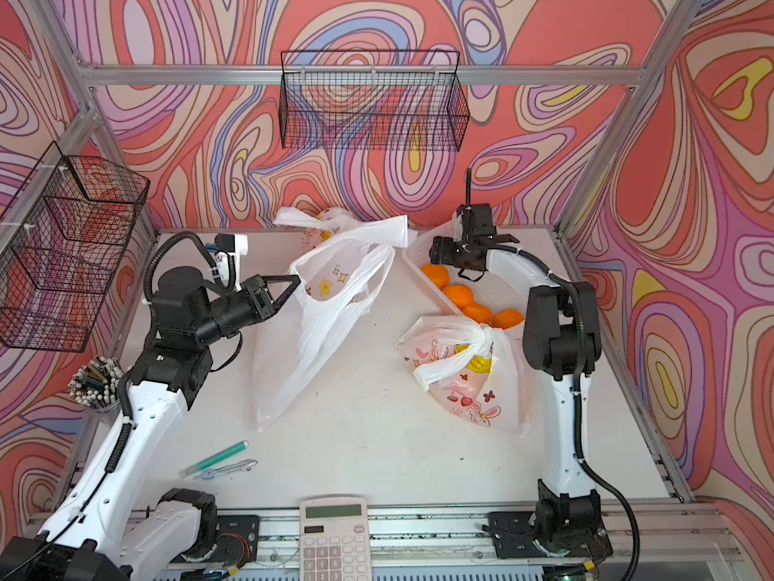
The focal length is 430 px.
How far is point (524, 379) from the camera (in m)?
0.815
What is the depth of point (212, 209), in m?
1.216
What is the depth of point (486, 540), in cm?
75.9
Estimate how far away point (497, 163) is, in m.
1.118
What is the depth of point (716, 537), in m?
0.767
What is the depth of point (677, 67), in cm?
85.4
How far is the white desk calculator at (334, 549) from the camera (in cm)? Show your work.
True size ≈ 11.9 cm
Opposite edges: (299, 549), (370, 549)
Apparent size = 370 − 299 = 71 px
Distance = focal length × true size ÷ apparent size = 430 × 11.9 ÷ 71 = 72.1 cm
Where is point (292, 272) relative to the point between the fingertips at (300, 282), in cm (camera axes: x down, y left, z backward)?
-1.7, 1.5, -0.7
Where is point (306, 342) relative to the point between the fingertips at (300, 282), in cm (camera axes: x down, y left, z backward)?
9.2, -1.1, 3.6
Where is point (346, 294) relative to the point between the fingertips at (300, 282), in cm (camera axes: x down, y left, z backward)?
1.5, -7.4, 7.7
